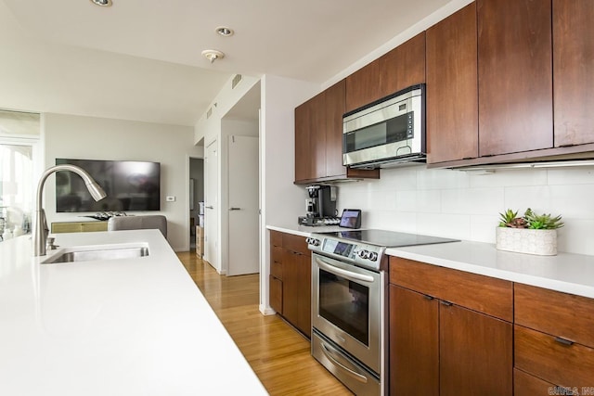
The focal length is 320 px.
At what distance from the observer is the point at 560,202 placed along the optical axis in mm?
1530

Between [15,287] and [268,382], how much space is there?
4.92 feet

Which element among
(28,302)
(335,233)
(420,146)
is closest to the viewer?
(28,302)

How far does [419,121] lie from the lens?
6.05ft

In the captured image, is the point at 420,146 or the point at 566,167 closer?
the point at 566,167

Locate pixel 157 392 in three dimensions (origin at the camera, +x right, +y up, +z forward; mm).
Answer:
(-203, -284, 464)

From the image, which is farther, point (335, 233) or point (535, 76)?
point (335, 233)

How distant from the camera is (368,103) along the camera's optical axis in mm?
2283

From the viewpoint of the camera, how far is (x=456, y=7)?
1.99 meters

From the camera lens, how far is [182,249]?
6.67 m

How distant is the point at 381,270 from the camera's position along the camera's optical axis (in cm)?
171

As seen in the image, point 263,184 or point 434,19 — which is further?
point 263,184

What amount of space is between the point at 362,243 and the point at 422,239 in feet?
1.43

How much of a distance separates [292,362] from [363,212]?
1.36m

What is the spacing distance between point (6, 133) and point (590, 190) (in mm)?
7868

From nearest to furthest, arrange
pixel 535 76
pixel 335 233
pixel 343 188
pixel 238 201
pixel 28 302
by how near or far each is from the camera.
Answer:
pixel 28 302, pixel 535 76, pixel 335 233, pixel 343 188, pixel 238 201

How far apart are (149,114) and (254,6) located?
453cm

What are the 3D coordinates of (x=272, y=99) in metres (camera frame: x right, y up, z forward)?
(-0.25, 1.00, 3.23)

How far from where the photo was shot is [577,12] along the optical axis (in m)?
1.19

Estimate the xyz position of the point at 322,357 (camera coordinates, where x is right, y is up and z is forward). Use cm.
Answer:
(18, -110, 219)

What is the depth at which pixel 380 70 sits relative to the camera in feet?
7.18

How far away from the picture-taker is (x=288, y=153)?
10.8 feet

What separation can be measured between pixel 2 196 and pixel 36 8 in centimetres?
514
